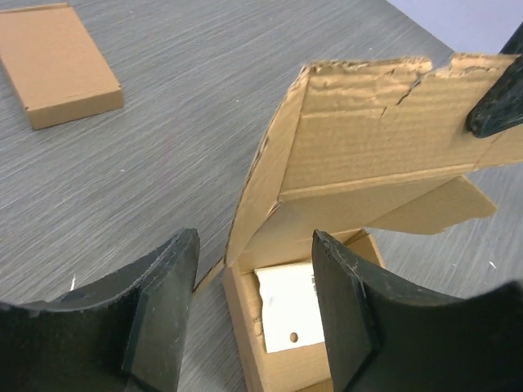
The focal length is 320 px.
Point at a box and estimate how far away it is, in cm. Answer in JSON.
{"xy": [62, 79], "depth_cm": 29.4}
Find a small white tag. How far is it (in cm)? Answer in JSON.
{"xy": [291, 318], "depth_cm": 26.9}
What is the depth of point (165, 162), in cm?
31.1
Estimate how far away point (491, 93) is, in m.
0.12
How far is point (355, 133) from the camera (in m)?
0.11
